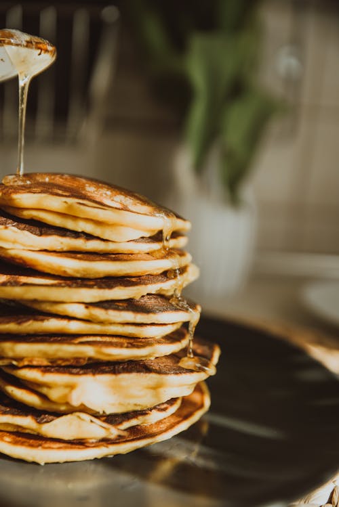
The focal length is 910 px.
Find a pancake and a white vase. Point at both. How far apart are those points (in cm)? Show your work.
Pancake: at (121, 309), depth ≈ 54.3 cm
White vase: at (213, 228), depth ≈ 100.0 cm
Gap across the image ≈ 9.9 cm
Depth gap = 100.0 - 54.3 = 45.7 cm
Distance = √(gap across the image² + depth gap²) = √(9.9² + 45.7²) = 46.8 cm
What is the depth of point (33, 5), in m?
1.038
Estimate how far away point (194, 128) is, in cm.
96.9
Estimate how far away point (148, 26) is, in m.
0.975
